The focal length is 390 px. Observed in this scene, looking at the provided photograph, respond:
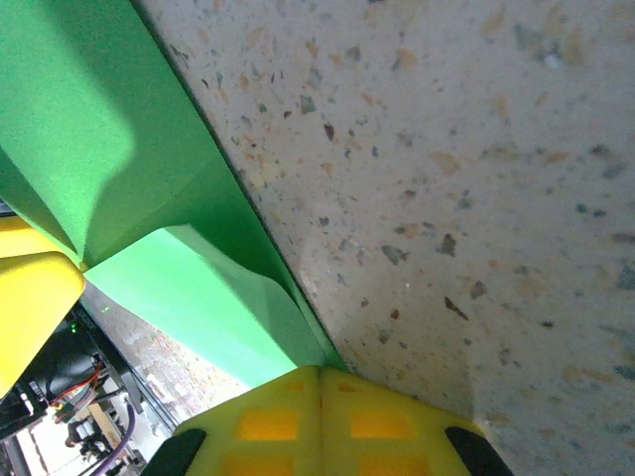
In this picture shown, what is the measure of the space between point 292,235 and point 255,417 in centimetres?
3.5

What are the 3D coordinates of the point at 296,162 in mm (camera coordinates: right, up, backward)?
(-4, 14, -67)

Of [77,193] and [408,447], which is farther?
[77,193]

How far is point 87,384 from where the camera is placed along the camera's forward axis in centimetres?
41.2

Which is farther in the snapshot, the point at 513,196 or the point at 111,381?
the point at 111,381

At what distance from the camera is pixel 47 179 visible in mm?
121

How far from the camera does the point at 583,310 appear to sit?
43mm

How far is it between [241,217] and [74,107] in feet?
0.179

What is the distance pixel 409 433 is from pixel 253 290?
44 mm

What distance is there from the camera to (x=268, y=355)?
0.098m

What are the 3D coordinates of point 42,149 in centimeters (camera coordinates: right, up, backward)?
(-8.2, 2.8, -11.4)

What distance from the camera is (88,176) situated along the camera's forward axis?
10.9 cm

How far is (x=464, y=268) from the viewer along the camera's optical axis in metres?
0.052

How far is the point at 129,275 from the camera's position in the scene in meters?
0.115

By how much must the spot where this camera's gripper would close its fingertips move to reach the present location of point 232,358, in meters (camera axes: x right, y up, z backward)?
(-0.026, 0.001, -0.019)

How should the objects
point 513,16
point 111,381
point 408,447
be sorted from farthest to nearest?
point 111,381
point 408,447
point 513,16

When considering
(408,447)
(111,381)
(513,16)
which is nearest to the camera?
(513,16)

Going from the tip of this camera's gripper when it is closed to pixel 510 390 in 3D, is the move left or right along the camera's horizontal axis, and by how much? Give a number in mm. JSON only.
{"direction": "right", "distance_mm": 26}

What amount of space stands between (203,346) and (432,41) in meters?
0.105

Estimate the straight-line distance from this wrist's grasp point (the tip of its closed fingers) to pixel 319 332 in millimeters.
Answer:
16

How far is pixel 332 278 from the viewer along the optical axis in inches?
2.92

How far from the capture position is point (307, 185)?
6.8 cm

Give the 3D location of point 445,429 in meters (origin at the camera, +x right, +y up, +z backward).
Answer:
(0.021, -0.030, -0.062)

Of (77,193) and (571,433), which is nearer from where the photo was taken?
(571,433)

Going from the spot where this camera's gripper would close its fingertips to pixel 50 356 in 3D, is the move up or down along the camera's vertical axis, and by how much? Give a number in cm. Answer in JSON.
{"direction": "down", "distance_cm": 7.9}

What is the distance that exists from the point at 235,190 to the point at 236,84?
22 mm
